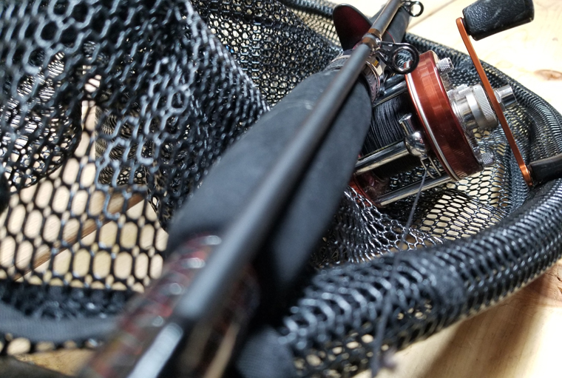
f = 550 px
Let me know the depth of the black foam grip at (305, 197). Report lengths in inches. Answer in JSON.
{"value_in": 7.0}
